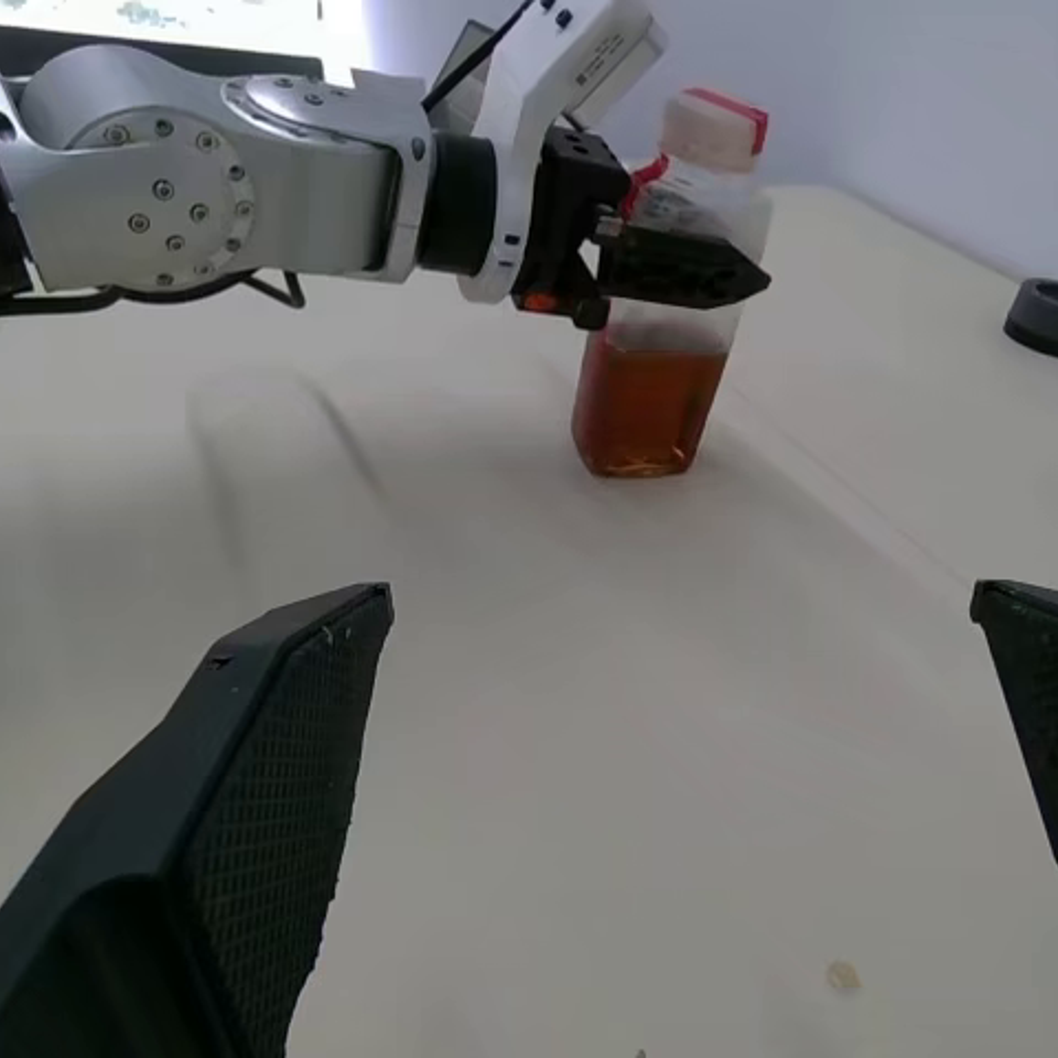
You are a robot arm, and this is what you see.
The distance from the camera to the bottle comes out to thirty-eight centimetres.
